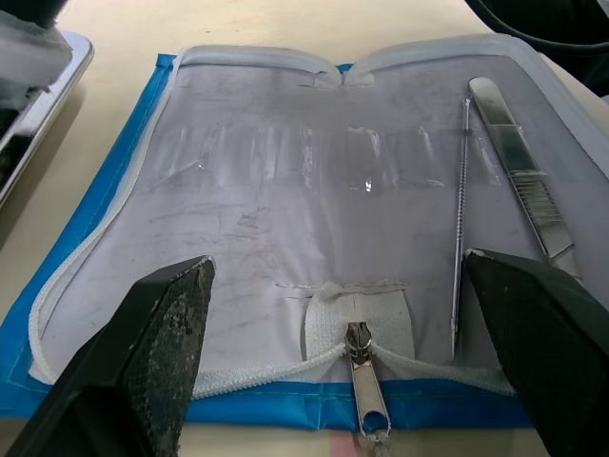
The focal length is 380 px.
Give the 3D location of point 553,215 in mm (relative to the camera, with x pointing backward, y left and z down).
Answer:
(-110, -75, -4)

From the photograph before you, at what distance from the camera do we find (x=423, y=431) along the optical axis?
8.2cm

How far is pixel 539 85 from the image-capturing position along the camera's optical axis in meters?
0.15

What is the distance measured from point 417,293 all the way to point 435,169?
0.05 meters

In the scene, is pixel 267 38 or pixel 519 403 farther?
pixel 267 38

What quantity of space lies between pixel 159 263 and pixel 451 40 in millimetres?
169

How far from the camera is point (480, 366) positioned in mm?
87

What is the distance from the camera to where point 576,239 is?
4.09 inches

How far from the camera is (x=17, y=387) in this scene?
91 mm

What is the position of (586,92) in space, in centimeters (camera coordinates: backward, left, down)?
(-15.5, -11.9, -5.7)

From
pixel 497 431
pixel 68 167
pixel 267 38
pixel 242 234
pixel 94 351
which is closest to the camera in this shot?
pixel 94 351

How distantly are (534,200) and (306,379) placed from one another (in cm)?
8.8

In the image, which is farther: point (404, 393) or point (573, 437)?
point (404, 393)

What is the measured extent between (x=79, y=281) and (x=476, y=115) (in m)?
0.15

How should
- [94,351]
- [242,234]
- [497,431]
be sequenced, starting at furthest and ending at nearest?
[242,234]
[497,431]
[94,351]

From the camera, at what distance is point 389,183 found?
0.13 m

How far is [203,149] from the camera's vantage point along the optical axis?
0.485 feet

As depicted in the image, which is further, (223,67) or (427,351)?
(223,67)

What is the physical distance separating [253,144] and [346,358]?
9.1 cm

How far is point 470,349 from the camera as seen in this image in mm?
90

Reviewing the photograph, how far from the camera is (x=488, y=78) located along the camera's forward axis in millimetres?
162

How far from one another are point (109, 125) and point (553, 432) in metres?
0.20

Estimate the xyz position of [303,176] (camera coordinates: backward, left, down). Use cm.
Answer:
(-13.2, 0.0, -1.8)
